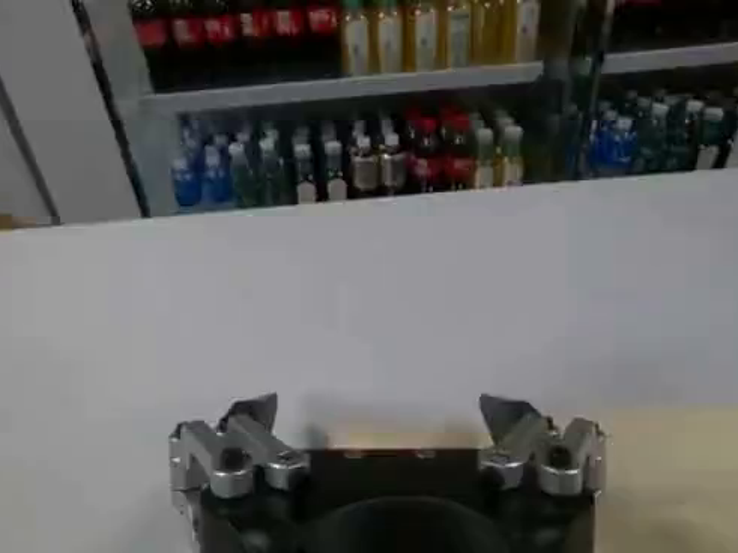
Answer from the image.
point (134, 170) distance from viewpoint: 106.3 cm.
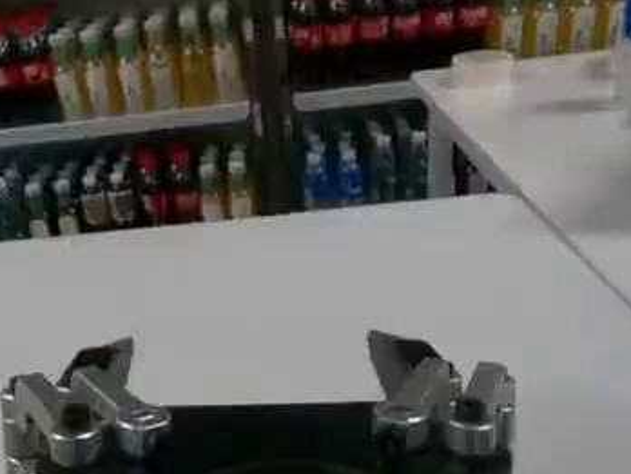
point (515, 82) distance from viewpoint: 106.2 cm.
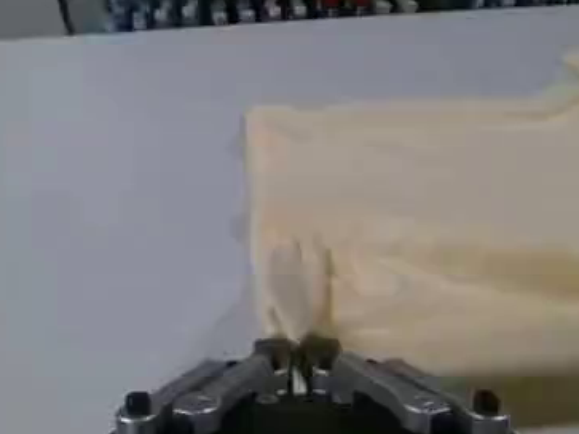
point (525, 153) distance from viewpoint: 38.8 cm.
